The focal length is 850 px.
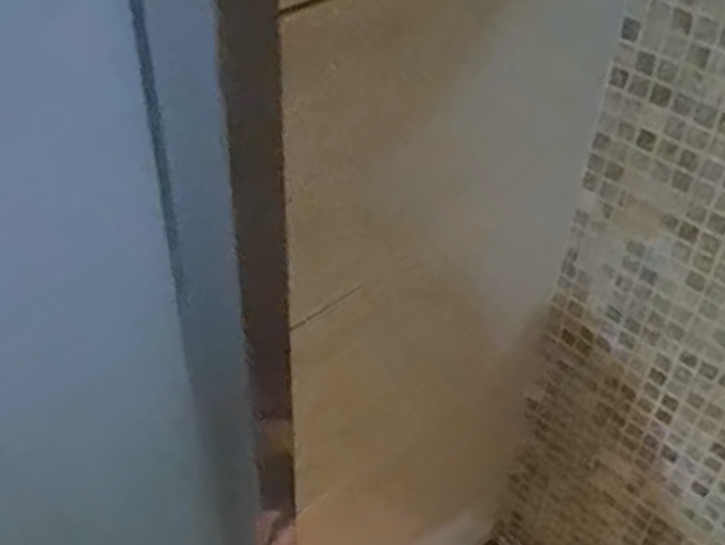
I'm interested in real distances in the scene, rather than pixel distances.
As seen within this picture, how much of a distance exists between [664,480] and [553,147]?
49.5 centimetres

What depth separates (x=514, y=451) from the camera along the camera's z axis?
129.1 centimetres

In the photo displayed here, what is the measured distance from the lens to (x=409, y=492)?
1.203m

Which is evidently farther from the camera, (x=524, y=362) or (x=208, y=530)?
(x=524, y=362)

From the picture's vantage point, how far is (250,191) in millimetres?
656

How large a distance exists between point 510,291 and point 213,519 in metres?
0.478

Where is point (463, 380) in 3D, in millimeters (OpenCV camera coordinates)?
(139, 151, 1172)

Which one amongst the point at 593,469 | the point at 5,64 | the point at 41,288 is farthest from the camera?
the point at 593,469

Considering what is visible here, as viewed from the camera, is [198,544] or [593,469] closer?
[198,544]

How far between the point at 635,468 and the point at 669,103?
527mm

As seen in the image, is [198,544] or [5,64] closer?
[5,64]

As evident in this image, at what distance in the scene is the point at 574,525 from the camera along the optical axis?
1380 mm

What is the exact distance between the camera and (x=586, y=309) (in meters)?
1.134

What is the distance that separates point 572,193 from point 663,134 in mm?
138

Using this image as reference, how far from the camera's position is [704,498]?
1.119 m

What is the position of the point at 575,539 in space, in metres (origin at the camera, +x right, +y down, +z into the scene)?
(0.354, 0.445, 1.389)

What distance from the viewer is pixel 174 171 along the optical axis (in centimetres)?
63.0

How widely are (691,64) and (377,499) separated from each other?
669 millimetres

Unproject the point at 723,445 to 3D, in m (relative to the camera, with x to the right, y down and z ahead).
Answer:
(0.455, 0.219, 1.064)

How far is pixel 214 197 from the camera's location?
0.674 meters

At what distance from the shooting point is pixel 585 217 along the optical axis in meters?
1.095

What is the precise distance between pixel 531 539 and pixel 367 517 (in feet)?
1.368

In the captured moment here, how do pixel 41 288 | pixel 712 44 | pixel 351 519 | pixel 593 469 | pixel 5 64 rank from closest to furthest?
pixel 5 64 < pixel 41 288 < pixel 712 44 < pixel 351 519 < pixel 593 469
